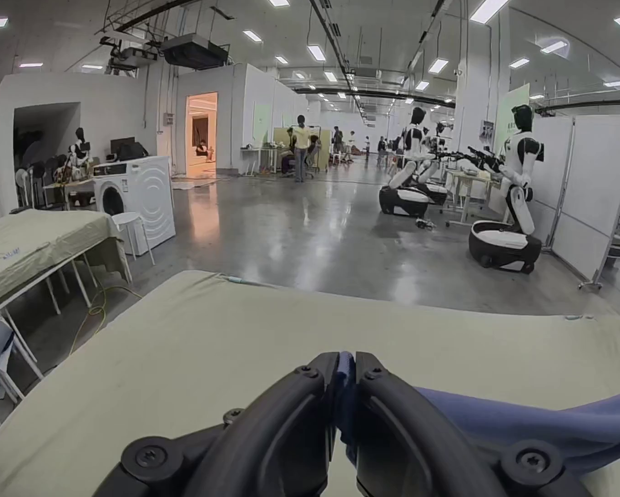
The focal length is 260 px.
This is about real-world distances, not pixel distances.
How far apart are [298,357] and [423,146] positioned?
3.474 meters

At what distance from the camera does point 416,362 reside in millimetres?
547

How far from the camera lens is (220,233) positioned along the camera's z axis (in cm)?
274.6

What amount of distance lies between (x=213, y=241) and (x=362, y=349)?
223.5 centimetres

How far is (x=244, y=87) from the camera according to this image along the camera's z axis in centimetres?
589.1

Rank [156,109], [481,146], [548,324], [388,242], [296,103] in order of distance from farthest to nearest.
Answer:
[296,103] → [156,109] → [481,146] → [388,242] → [548,324]

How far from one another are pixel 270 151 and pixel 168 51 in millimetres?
3979

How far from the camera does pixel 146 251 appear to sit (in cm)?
214.3

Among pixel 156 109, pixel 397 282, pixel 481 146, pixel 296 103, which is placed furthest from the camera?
pixel 296 103

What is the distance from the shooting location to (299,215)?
348.0 cm

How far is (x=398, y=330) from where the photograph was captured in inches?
26.05

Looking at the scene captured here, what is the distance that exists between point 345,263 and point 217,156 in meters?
6.129

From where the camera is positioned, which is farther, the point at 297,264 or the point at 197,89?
the point at 197,89

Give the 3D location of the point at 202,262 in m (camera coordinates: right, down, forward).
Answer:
(-0.909, 0.118, 2.072)

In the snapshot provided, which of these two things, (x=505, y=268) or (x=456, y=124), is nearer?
(x=505, y=268)

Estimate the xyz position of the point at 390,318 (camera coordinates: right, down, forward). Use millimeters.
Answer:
(234, 208, 721)

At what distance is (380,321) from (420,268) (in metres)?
1.520

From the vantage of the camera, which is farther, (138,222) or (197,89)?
(197,89)

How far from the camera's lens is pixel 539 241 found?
176.3cm

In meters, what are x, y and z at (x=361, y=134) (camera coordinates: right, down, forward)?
(1.376, -3.190, 6.638)

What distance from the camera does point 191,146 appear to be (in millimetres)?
7024

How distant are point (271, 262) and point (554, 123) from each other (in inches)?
152.96

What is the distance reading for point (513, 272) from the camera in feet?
6.291
